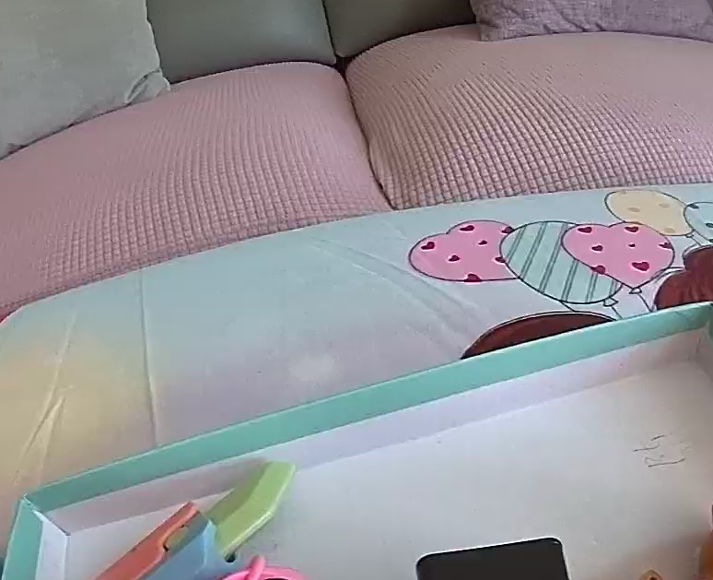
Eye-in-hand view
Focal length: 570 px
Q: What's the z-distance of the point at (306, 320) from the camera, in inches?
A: 10.6 inches
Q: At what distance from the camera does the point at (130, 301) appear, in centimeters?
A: 31.6 centimeters
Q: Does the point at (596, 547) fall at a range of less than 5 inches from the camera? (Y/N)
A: N
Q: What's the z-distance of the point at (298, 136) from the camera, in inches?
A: 20.0 inches
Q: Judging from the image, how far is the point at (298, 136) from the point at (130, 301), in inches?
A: 10.0 inches
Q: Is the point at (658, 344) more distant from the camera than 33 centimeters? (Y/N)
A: N
